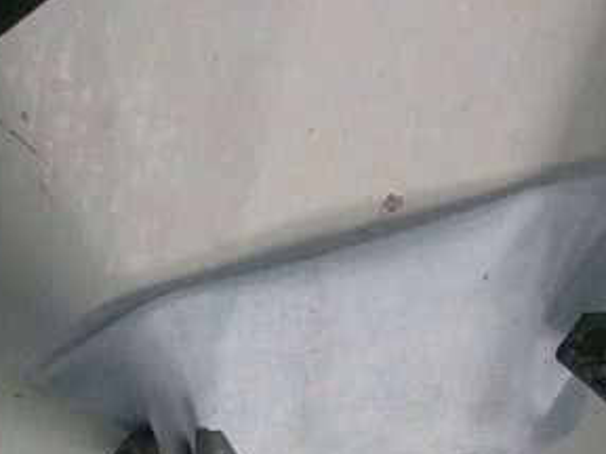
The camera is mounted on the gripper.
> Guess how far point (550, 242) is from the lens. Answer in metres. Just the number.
0.183
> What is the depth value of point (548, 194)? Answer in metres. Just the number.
0.178
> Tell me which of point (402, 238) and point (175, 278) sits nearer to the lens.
point (175, 278)
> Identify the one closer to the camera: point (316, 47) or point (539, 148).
point (316, 47)
